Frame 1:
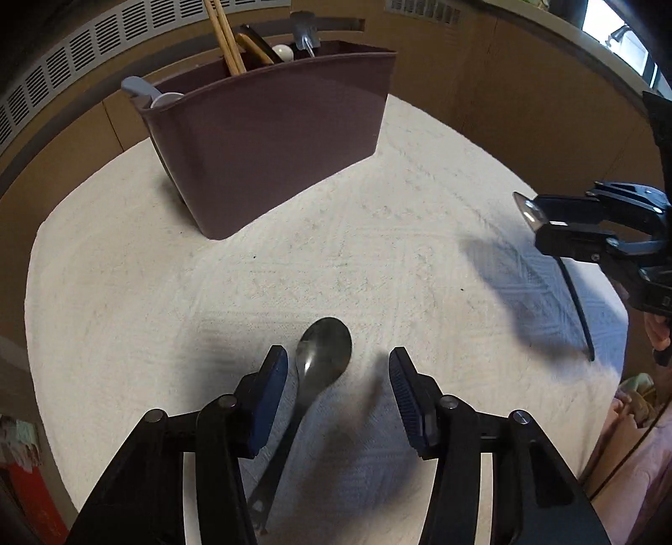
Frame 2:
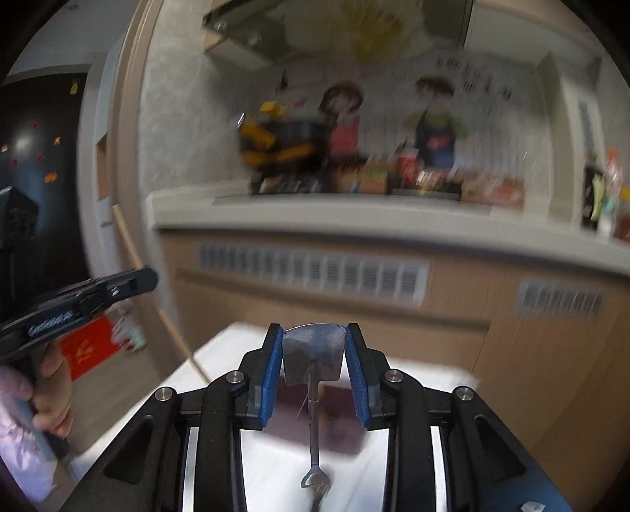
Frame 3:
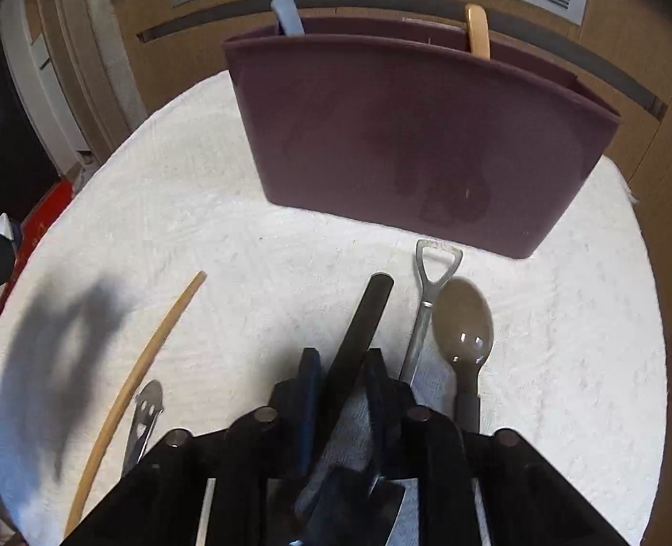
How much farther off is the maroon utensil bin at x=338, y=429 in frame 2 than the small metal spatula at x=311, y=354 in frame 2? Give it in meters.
About 0.149 meters further away.
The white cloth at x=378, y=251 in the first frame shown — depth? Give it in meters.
0.169 meters or so.
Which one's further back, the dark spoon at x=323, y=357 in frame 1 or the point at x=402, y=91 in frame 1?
The point at x=402, y=91 in frame 1 is more distant.
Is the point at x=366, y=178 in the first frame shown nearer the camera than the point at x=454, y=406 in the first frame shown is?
no
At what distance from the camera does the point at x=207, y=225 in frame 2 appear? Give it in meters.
The depth is 0.558 meters.
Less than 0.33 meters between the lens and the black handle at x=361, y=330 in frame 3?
yes
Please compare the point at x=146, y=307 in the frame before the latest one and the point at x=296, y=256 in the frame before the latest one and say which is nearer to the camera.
The point at x=296, y=256 in the frame before the latest one is closer to the camera.
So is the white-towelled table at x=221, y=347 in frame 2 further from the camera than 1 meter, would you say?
no
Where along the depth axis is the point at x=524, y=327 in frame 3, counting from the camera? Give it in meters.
Its depth is about 0.130 meters.
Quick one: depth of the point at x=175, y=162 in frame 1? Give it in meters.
Approximately 0.106 meters.
